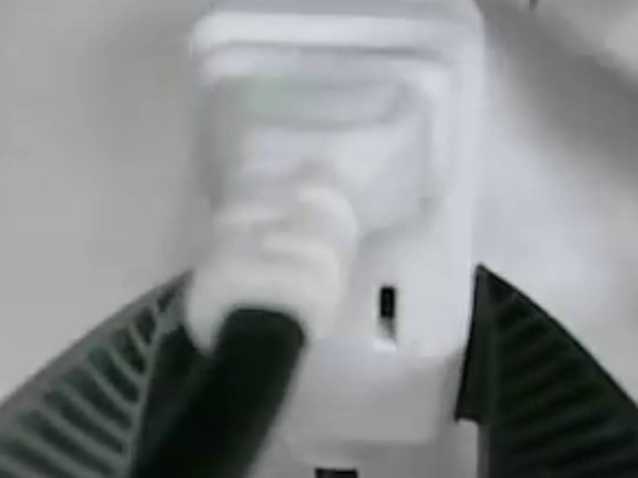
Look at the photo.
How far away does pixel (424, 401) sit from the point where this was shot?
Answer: 4.6 in
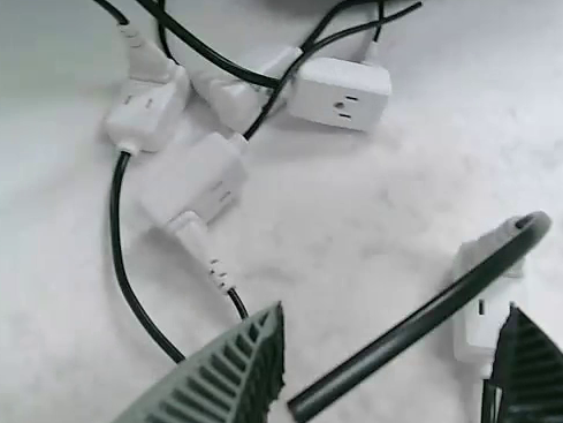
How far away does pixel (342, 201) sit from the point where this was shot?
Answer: 10.2 in
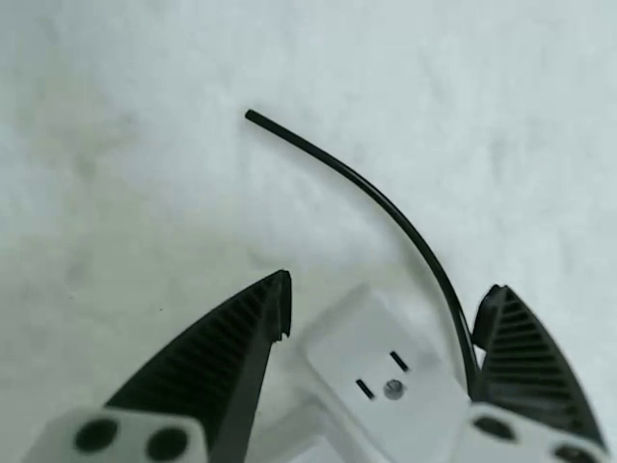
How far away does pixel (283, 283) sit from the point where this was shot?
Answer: 4.9 in
